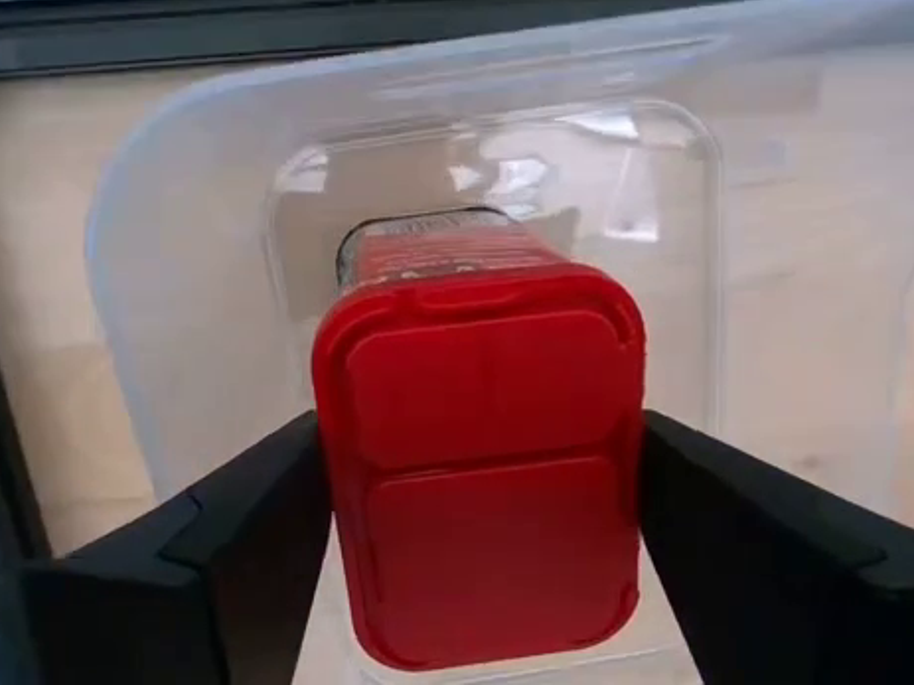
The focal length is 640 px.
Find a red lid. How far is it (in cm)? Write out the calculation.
Position in the image: (480, 366)
Edges: (332, 486), (635, 447)
Size in pixels = √((635 − 332)² + (486 − 447)²) = 305 px
Physical size ≈ 4.4 cm
Distance from the camera = focal length × physical size ÷ size in pixels = 640 × 4.4 ÷ 305 = 9.2 cm
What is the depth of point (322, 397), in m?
0.087
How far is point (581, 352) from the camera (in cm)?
8.7
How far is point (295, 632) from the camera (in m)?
0.085
